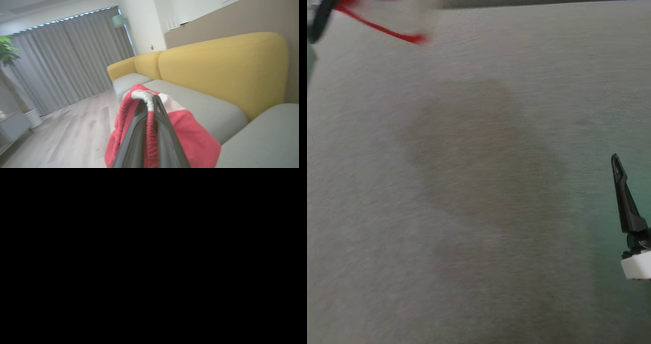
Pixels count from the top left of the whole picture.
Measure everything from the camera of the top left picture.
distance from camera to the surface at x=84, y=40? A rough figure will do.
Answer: Close to 292cm.
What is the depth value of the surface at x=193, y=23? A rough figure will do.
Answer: The surface at x=193, y=23 sits about 113cm away.
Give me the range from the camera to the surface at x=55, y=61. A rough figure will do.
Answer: About 277cm from the camera.
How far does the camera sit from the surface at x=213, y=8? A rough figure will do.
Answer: 112cm.
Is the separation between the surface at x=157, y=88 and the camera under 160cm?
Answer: yes
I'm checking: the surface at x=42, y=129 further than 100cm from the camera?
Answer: yes
